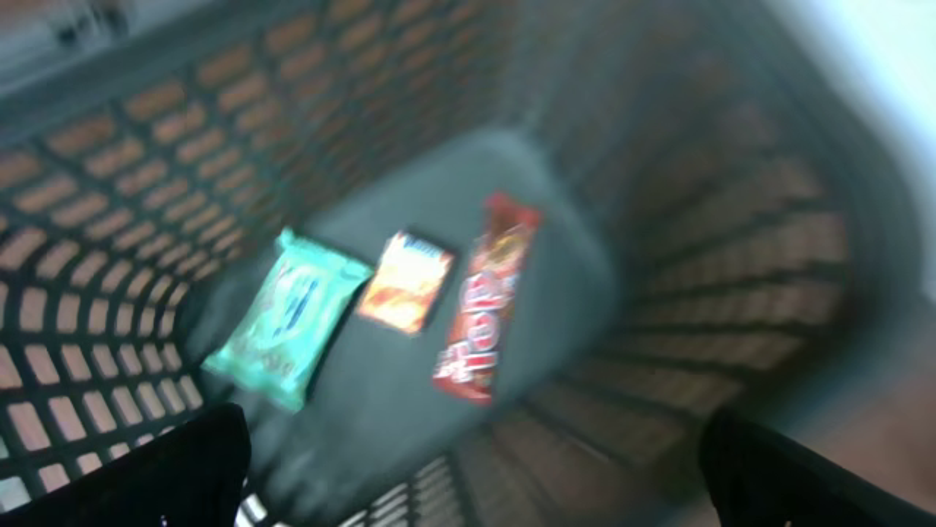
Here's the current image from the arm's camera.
Before I go further, how long is the small orange packet at x=405, y=281?
[a] 2 inches
[b] 1 inch
[c] 3 inches
c
What does the small orange packet at x=405, y=281 measure across?
[a] 2 inches
[b] 1 inch
a
Which lies at a shorter distance from the camera: the teal packet at x=287, y=316 or the grey basket at x=132, y=174?
[a] the teal packet
[b] the grey basket
b
Find the depth of the small orange packet at x=405, y=281.
[a] 10 inches
[b] 41 inches
[c] 25 inches
[d] 16 inches
d
Need depth of the red bar at x=483, y=299 from the camera.
[a] 32 inches
[b] 16 inches
b
